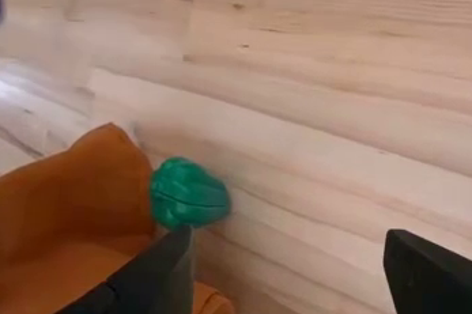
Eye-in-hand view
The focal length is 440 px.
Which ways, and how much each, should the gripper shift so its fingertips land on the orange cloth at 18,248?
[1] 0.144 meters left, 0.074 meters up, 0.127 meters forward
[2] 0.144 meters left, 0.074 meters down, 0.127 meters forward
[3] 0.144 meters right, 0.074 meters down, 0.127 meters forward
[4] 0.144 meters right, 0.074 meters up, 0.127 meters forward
2

